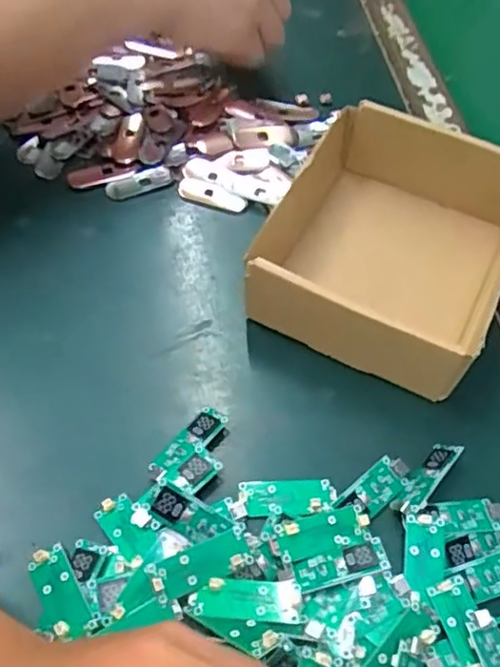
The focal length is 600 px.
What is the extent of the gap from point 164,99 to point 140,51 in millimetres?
52

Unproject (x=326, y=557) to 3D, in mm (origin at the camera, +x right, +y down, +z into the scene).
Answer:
(37, 108, 281)

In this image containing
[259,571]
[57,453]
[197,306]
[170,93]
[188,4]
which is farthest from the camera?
[170,93]

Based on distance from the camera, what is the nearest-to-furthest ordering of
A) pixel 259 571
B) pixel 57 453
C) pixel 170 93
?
pixel 259 571
pixel 57 453
pixel 170 93

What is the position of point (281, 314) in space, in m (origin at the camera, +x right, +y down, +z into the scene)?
(0.019, -0.010, 0.355)

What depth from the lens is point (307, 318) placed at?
34.6 cm

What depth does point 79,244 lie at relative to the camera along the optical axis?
0.416 m

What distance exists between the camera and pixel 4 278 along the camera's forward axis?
39.5 centimetres

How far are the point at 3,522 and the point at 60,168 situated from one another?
26.2cm

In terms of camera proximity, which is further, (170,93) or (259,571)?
(170,93)

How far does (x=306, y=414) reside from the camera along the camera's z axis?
1.120 feet

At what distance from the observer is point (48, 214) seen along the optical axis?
426mm

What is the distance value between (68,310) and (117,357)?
49 mm

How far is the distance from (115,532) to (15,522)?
0.052 meters

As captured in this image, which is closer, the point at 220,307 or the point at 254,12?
the point at 220,307

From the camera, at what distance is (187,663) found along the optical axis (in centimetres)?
16.7

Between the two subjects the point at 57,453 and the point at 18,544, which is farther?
the point at 57,453

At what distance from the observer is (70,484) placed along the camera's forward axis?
1.032 ft

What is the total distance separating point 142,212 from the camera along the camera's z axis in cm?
43.1

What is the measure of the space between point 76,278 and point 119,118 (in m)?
0.144

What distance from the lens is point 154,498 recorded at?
0.295 meters

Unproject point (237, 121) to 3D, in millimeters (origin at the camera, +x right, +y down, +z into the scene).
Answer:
(-9, -156, 466)

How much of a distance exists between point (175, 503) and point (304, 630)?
8.5cm
